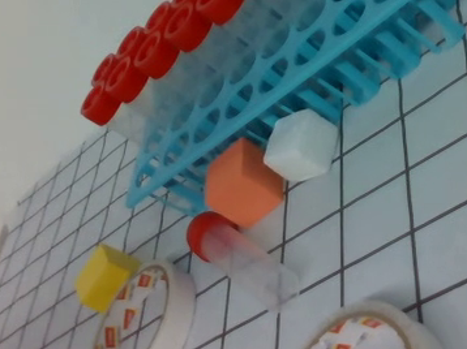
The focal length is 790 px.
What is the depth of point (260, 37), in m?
0.473
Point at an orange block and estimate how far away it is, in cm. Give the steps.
Location: (244, 190)
Opposite edges: (218, 159), (266, 214)
Size in pixels = √((266 - 218)² + (214 - 159)²) = 73 px
Physical size ≈ 4.3 cm
Distance from the camera = focal length · physical size / size in pixels = 790 · 4.3 / 73 = 46.5 cm
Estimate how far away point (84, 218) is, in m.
0.698
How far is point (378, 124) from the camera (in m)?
0.428
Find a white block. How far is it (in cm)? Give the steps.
Location: (300, 154)
Opposite edges: (288, 178), (316, 114)
Size in pixels = √((316 - 288)² + (178 - 114)²) = 70 px
Physical size ≈ 4.0 cm
Distance from the camera = focal length · physical size / size in pixels = 790 · 4.0 / 70 = 45.1 cm
